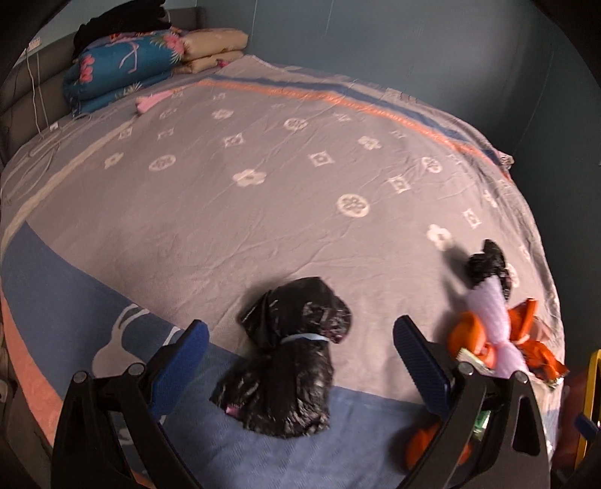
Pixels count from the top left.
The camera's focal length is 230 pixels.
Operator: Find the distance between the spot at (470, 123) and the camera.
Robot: 1.011m
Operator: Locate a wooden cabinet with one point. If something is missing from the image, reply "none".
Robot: none
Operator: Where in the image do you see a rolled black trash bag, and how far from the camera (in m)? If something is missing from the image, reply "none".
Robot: (289, 369), 0.140m
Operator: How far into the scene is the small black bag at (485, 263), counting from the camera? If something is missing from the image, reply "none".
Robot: 0.212m
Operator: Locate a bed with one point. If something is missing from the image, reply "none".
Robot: (263, 211)
